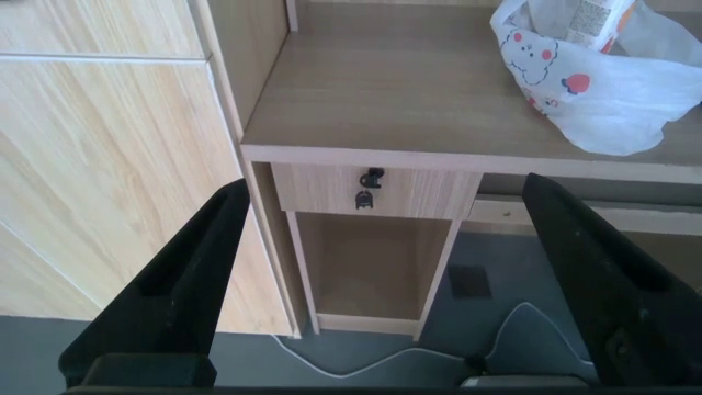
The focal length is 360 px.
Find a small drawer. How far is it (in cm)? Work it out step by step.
Location: (418, 193)
Edge pixels: (277, 187), (474, 196)
Size in the image = √((474 − 277)² + (196 − 187)²) = 197 px
Actual size ≈ 29.1 cm
Distance from the camera = focal length × actual size / size in the image = 360 × 29.1 / 197 = 53.2 cm
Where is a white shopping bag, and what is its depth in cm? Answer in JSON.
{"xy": [610, 97], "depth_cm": 40.9}
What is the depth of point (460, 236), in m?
1.184
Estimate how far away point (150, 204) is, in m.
0.567
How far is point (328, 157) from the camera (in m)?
0.465
